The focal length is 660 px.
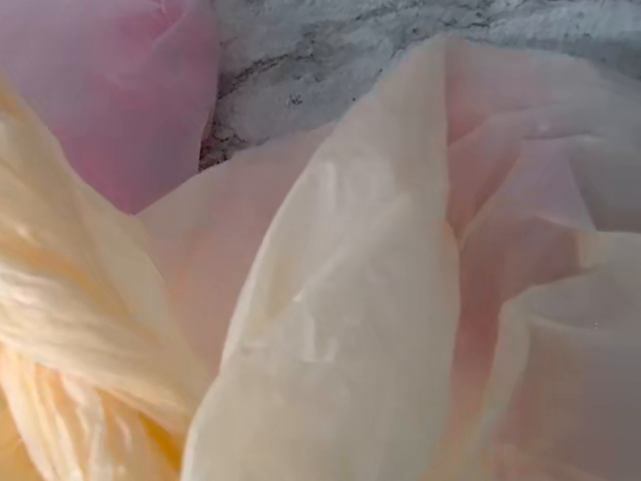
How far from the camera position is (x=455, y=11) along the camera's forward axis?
34.1cm

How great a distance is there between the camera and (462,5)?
1.119ft

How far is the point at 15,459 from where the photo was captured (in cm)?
9.1

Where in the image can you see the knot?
(83,348)

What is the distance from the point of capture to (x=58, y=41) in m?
0.30

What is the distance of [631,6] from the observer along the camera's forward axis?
292 millimetres

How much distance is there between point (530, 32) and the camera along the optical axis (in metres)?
0.31

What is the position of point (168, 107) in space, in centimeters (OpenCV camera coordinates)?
(-7.6, -6.0, 31.8)

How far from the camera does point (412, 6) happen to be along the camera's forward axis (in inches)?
14.11

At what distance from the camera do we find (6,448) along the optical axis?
0.299 ft
